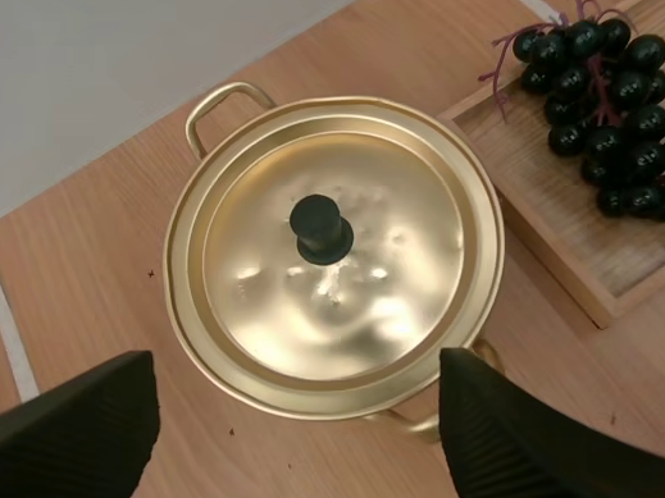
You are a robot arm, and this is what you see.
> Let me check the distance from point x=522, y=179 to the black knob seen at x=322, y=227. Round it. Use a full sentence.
The distance of point x=522, y=179 from the black knob seen at x=322, y=227 is about 15 cm.
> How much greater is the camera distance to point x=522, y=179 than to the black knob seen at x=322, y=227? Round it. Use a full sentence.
Measured from the camera, point x=522, y=179 sits behind the black knob seen at x=322, y=227 by 9 cm.
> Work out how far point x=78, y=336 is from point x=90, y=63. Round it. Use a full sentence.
Measured in 3D, the distance from point x=78, y=336 to point x=90, y=63 is 18 cm.
